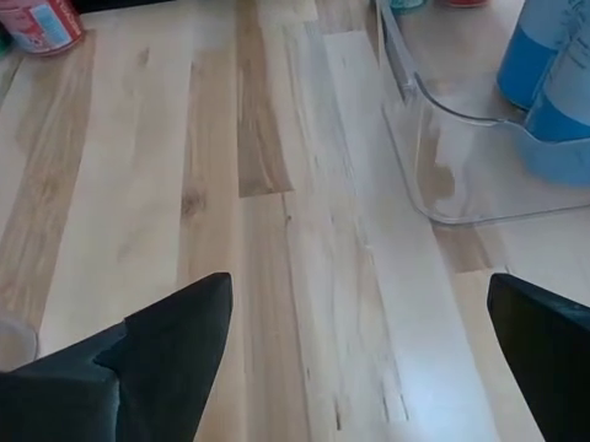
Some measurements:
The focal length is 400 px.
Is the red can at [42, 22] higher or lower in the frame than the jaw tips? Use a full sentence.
In the frame, the red can at [42, 22] appears higher than the jaw tips.
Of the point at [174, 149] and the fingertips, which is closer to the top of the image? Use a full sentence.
The point at [174, 149] is closer to the top edge than the fingertips.
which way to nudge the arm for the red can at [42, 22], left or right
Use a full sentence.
To center on the red can at [42, 22], the arm must translate left.
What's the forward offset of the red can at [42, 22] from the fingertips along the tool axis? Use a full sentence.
The forward offset of the red can at [42, 22] from the gripper's fingertips along the approach axis is 321 mm.
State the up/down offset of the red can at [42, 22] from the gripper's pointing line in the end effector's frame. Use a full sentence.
For the arm to point straight at the red can at [42, 22], its up/down shift in the gripper's own frame is 103 mm up.
